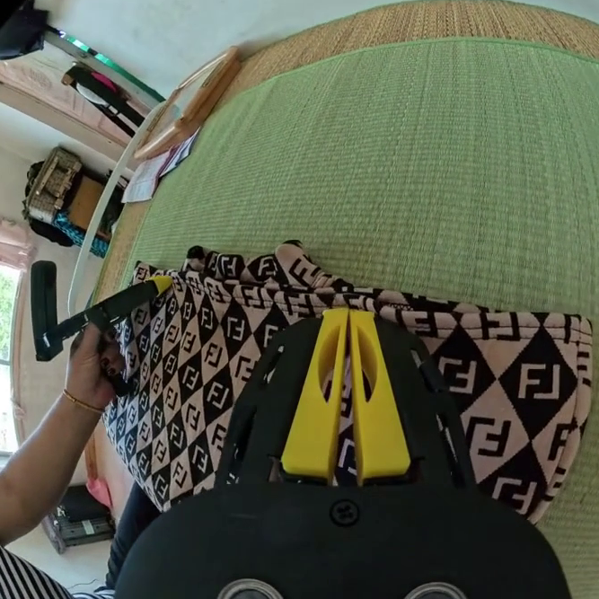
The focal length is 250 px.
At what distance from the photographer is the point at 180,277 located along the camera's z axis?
0.36 meters

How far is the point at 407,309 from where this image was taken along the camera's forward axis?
6.77 inches

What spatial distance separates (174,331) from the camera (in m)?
0.35

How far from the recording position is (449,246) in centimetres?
19.2

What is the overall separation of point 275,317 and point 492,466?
0.22 meters

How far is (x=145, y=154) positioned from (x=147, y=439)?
854 mm

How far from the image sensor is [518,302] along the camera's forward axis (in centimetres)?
14.8

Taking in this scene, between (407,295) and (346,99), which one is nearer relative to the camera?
(407,295)

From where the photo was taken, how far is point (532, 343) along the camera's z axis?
0.12m

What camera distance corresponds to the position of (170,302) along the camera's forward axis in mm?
377

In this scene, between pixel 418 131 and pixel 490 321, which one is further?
pixel 418 131

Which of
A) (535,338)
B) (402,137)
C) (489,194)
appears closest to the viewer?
(535,338)

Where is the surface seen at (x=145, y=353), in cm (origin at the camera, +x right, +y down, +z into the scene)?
(-27.0, 8.6, 39.3)

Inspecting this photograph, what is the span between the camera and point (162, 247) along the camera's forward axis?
0.51 metres

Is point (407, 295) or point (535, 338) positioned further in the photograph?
point (407, 295)

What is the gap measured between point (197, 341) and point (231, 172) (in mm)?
299

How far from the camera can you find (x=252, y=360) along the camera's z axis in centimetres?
25.1

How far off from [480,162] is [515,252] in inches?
4.11

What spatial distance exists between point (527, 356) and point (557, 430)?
57mm

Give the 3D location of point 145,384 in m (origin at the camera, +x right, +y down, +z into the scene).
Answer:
(-0.261, 0.132, 0.368)

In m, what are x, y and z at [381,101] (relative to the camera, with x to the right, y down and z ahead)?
(0.099, -0.277, 0.279)

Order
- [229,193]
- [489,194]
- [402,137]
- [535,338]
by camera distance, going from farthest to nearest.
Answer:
1. [229,193]
2. [402,137]
3. [489,194]
4. [535,338]

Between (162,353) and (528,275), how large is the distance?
0.46 metres
